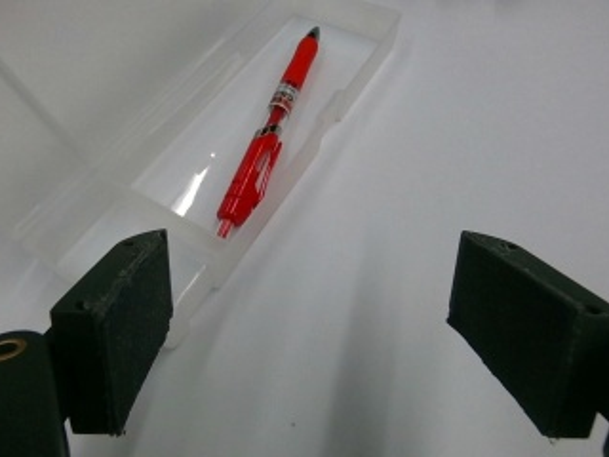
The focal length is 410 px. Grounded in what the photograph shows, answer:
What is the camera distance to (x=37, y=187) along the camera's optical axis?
0.168 metres

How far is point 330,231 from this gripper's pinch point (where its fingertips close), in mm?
72

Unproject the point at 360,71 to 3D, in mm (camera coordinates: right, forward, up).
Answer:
(29, 222, 83)

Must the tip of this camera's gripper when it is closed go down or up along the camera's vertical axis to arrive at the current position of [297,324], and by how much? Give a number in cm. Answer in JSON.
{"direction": "down", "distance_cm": 3.0}

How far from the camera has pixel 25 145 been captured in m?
0.155

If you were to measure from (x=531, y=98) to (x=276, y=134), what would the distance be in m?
0.139

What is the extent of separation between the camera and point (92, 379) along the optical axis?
6.6 centimetres

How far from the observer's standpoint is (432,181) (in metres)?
0.199

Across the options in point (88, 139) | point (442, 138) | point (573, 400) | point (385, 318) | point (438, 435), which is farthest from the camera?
point (442, 138)

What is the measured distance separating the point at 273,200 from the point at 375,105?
0.084 m

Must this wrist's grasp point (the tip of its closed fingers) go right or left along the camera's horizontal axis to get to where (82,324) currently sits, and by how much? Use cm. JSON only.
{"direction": "left", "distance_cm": 3.7}

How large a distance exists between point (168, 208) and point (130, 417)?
0.090m

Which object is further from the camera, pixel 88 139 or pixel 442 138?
pixel 442 138

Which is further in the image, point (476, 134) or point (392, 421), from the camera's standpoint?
point (476, 134)

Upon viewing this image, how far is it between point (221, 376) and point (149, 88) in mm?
154

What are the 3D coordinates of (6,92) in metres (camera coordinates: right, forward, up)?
(-0.111, 0.145, 0.051)

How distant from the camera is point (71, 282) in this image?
0.541 feet

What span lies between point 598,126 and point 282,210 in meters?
0.166

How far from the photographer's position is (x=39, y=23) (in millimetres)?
152

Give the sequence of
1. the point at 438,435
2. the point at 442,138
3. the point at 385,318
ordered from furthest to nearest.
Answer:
the point at 442,138 → the point at 385,318 → the point at 438,435

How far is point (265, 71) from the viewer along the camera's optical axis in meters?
0.237

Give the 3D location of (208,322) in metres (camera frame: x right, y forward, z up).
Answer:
(-0.039, 0.163, -0.038)

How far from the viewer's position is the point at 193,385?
151 mm

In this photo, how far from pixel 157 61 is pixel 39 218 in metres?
0.100

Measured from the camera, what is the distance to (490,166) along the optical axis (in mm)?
203

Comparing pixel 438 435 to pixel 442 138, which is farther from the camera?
pixel 442 138

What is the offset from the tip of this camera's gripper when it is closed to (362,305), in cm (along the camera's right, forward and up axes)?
(2.1, 5.4, -2.3)
